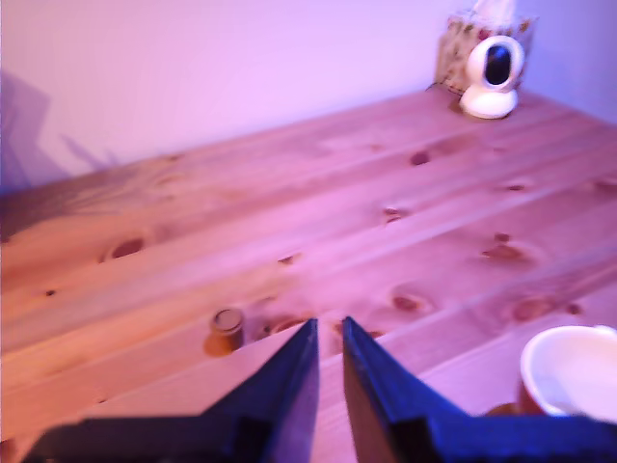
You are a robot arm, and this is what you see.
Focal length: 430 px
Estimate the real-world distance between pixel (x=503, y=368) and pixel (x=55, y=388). 37.3cm
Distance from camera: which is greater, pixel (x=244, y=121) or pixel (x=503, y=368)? pixel (x=244, y=121)
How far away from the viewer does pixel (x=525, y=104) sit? 72.8cm
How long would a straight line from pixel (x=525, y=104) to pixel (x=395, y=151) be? 26.6cm
